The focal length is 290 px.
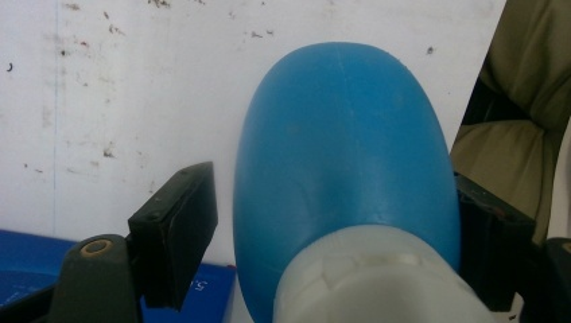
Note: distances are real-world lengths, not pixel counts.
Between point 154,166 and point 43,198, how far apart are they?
0.315 feet

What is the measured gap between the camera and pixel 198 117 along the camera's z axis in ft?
0.71

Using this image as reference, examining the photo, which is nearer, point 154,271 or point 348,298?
point 348,298

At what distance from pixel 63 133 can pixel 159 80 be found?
0.284 feet

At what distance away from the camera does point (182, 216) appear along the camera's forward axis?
75 millimetres

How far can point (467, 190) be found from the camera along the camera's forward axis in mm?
78

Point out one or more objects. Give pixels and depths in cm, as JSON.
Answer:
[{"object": "bottle", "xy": [344, 147], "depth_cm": 4.7}]

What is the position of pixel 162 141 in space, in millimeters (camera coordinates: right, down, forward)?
(-94, -15, 221)

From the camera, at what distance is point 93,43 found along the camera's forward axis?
0.668 ft

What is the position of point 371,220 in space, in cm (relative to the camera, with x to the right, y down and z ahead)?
(1.3, 0.9, 4.4)

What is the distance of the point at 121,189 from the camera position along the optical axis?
0.23 m

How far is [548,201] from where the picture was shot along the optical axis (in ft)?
1.06

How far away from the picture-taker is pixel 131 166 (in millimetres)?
226

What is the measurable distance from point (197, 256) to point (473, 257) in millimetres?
74

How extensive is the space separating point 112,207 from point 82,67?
10.8 cm

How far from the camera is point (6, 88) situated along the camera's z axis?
0.694 ft

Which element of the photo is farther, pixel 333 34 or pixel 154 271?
pixel 333 34

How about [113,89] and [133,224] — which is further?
[113,89]
